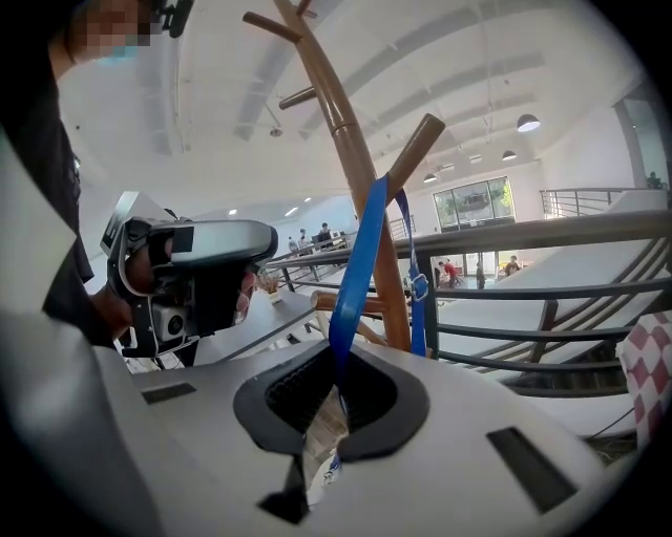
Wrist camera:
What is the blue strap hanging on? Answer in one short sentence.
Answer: It is hanging on a peg of the brown wooden stand.
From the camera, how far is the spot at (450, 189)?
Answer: about 467.8 cm
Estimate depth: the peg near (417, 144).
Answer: about 10.2 cm
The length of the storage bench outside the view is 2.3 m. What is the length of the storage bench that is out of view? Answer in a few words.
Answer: 2.3 m
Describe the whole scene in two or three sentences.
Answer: A wrist or gripper camera looks past a black-edged gripper at a wooden stand with a blue strap hanging from it, beside a dark railing. On the left, a person holds a grey and black device with a camera lens on it. Behind them is a bright, white-walled indoor space with pendant lamps, a large window and several people in the distance.
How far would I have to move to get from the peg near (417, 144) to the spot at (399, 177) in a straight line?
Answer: about 3.2 cm
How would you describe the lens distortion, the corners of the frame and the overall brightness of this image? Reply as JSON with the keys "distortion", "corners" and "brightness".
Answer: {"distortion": "strong fisheye", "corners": "black", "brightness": "bright"}
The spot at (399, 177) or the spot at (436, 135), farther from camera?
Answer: the spot at (399, 177)
